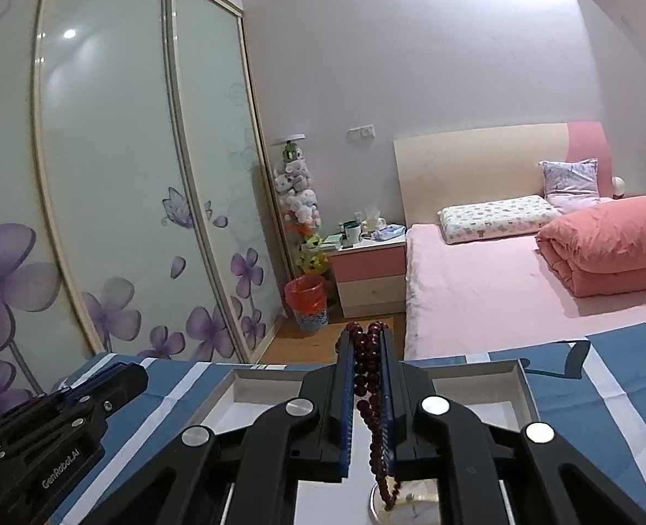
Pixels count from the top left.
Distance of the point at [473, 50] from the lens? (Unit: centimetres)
Somewhere near 171.2 cm.
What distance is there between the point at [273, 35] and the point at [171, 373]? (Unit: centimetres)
Straight line: 235.4 cm.
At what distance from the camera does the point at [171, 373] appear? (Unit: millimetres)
Its depth is about 477 mm.
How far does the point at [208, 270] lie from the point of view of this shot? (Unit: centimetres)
Depth: 162.3 cm.
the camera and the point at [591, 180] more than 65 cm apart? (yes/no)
Yes.
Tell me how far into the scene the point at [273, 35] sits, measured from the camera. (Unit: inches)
Looks like 79.1 in.
